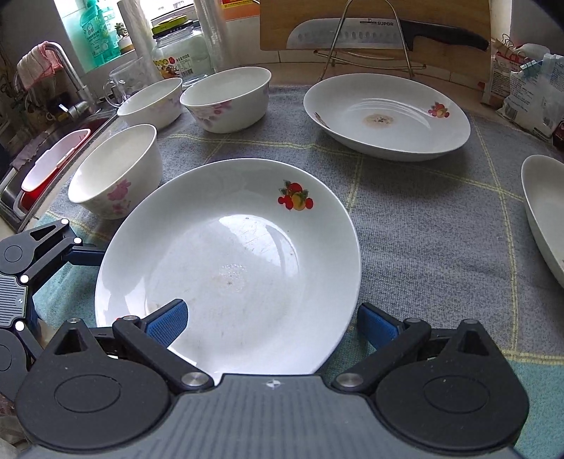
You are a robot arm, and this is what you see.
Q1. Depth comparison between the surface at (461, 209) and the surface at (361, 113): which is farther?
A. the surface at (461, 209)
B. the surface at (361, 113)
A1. B. the surface at (361, 113)

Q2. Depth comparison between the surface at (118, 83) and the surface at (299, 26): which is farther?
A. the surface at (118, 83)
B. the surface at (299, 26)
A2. A. the surface at (118, 83)

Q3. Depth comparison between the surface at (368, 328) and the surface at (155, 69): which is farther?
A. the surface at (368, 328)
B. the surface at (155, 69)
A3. B. the surface at (155, 69)

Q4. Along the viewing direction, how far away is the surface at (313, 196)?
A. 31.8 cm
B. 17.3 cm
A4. B. 17.3 cm

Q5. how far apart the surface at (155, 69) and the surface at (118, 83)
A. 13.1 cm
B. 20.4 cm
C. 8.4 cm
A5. C. 8.4 cm

